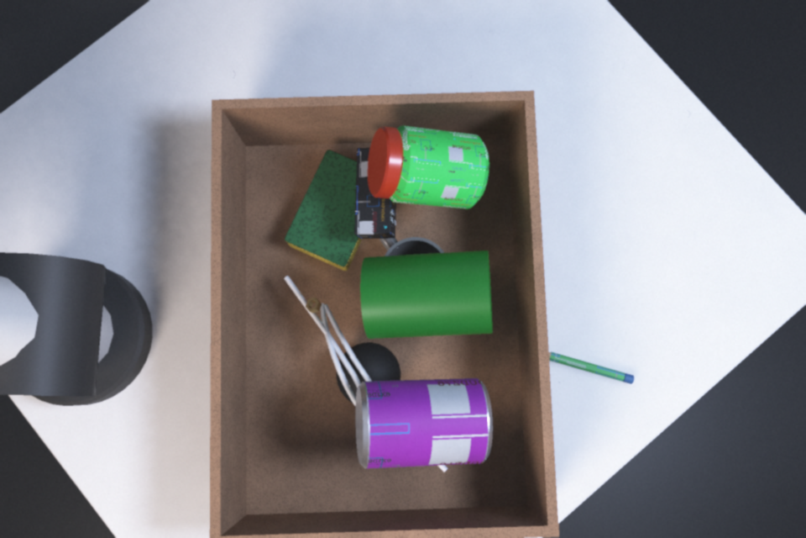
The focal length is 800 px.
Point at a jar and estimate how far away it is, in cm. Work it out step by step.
Position in the image: (427, 166)
Edge pixels: (368, 161), (488, 172)
Size in the image = √((488 − 368)² + (172 − 161)²) = 121 px
Actual size ≈ 11.0 cm
Depth = focal length × actual size ÷ size in the image = 800 × 11.0 ÷ 121 = 72.7 cm
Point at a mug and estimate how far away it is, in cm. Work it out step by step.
Position in the image: (426, 295)
Edge pixels: (361, 298), (490, 291)
Size in the image = √((490 − 361)² + (298 − 291)²) = 129 px
Actual size ≈ 11.0 cm
Depth = focal length × actual size ÷ size in the image = 800 × 11.0 ÷ 129 = 68.2 cm
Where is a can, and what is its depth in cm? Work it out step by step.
Position in the image: (422, 423)
Edge pixels: (356, 425), (492, 421)
Size in the image = √((492 − 356)² + (425 − 421)²) = 136 px
Actual size ≈ 11.4 cm
Depth = focal length × actual size ÷ size in the image = 800 × 11.4 ÷ 136 = 67.1 cm
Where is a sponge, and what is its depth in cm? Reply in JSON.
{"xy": [328, 213], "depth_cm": 81.2}
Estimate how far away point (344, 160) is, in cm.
82.0
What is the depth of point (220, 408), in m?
0.703
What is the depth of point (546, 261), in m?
0.844
